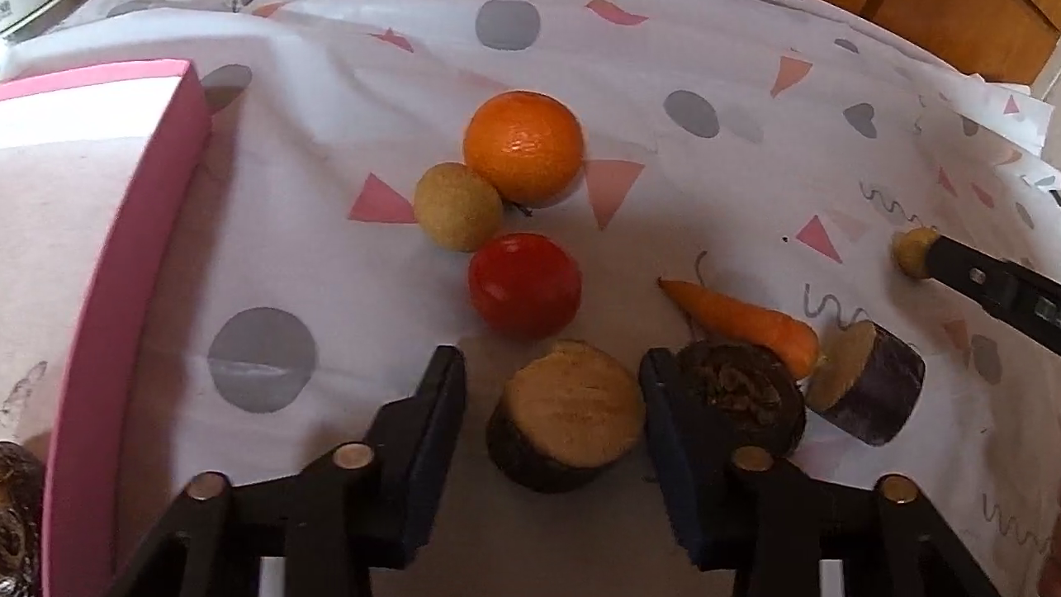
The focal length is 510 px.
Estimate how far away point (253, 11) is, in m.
0.21
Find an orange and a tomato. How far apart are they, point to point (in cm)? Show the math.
Orange: pixel (523, 139), depth: about 15.2 cm
Tomato: pixel (523, 285), depth: about 12.8 cm
Difference across the image: about 4.1 cm
Depth difference = 15.2 - 12.8 = 2.4 cm
Distance = sqrt(difference across the image^2 + depth difference^2) = sqrt(4.1^2 + 2.4^2) = 4.8 cm
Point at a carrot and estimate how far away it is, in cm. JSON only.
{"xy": [730, 319], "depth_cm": 15.1}
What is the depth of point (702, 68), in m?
0.25
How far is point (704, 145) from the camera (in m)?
0.23
